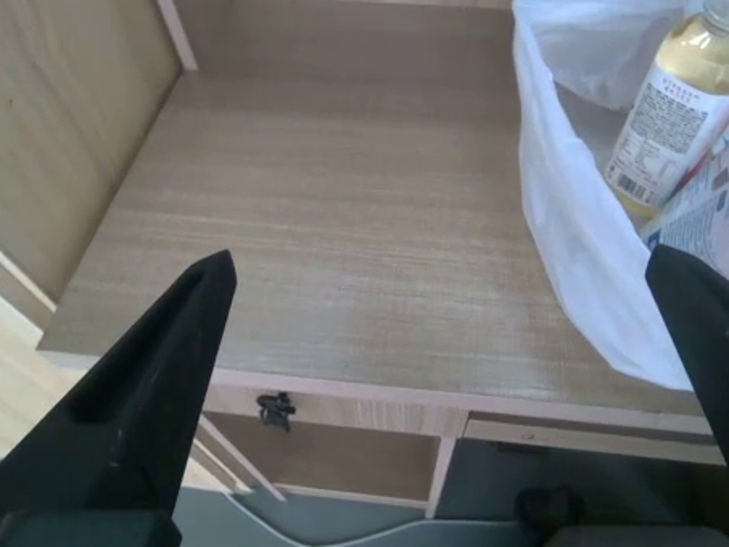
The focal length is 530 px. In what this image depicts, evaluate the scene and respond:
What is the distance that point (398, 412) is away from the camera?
1.468 feet

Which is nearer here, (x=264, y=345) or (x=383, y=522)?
(x=264, y=345)

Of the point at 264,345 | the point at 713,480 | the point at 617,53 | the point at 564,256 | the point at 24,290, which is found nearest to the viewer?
the point at 564,256

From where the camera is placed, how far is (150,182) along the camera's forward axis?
480 mm

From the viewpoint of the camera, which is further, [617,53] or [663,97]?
[617,53]

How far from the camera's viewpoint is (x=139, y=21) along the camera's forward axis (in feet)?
1.63

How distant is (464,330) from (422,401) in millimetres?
59

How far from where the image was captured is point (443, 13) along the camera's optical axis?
62.1 centimetres

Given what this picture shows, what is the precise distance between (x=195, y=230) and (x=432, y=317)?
0.678ft

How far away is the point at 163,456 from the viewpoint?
3.60 inches

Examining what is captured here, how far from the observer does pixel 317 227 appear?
0.44 m

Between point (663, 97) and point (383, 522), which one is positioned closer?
point (663, 97)

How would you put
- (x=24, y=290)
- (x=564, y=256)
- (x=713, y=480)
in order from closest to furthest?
(x=564, y=256) < (x=24, y=290) < (x=713, y=480)

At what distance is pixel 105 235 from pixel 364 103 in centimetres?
26.6

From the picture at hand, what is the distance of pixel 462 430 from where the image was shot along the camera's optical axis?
18.45 inches

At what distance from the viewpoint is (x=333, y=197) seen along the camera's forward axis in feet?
1.51

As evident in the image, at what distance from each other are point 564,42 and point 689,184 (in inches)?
6.29

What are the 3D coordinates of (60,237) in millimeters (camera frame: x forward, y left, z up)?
(434, 241, 28)

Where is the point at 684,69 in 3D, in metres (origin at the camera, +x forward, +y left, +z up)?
(0.340, -0.207, 0.132)

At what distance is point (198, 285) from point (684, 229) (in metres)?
0.37

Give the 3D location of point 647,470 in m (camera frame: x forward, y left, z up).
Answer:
(1.003, -0.549, -0.383)

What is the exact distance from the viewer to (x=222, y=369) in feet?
1.23

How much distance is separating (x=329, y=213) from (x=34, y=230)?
22.0 centimetres
